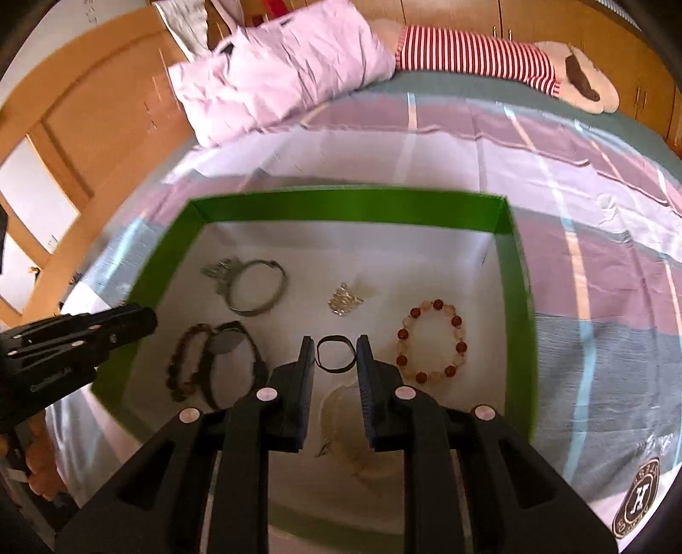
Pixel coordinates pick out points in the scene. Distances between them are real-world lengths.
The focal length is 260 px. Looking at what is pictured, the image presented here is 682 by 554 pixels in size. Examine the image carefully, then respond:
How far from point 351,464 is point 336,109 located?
55.9cm

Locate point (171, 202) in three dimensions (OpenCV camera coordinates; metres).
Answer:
(-0.288, -0.131, 0.377)

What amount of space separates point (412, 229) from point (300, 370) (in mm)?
140

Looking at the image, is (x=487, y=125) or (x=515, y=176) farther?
(x=487, y=125)

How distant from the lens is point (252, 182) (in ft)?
1.11

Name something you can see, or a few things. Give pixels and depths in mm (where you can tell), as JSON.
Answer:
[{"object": "box", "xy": [345, 205], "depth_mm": 188}, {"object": "beaded bracelet", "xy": [432, 340]}, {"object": "bangle", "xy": [256, 288]}, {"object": "small ring", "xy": [336, 354]}]

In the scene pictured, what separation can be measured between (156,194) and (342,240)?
17.24 inches

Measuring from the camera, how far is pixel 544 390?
0.422 feet

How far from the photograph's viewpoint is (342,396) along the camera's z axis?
5.94 inches

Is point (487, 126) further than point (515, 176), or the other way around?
point (487, 126)

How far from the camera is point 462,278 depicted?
19.5cm

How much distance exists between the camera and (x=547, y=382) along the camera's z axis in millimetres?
131

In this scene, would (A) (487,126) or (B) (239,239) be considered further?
(A) (487,126)

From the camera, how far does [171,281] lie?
0.696 feet

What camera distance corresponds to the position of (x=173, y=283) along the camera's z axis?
21.5 cm

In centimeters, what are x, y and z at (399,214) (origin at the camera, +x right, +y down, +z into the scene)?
(4.5, -4.6, 18.2)

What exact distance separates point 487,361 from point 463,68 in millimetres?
850

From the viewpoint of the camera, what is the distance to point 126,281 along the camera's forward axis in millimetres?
292
